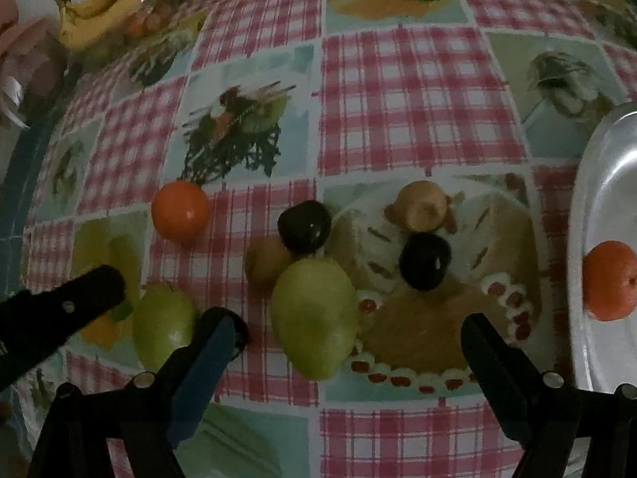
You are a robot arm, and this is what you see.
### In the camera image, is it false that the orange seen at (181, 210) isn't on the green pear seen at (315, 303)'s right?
no

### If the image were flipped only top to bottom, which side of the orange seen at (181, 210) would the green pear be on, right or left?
right

